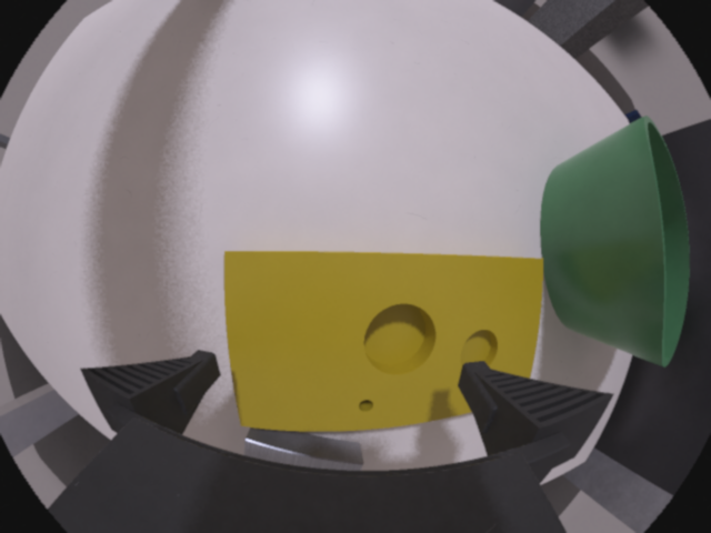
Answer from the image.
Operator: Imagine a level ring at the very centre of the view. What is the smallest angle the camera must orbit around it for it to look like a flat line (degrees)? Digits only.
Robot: 83
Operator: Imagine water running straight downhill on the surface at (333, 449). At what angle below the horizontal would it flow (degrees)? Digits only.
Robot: 90
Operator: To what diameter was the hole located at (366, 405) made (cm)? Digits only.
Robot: 0.8
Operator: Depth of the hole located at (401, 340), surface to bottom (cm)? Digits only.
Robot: 1.4
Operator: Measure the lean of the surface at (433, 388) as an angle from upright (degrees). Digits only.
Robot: 90
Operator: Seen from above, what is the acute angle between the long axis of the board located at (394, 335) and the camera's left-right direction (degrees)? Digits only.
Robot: 1
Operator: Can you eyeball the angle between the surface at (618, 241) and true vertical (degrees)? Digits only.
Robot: 5
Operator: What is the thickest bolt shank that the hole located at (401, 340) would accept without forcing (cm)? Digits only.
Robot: 3.7
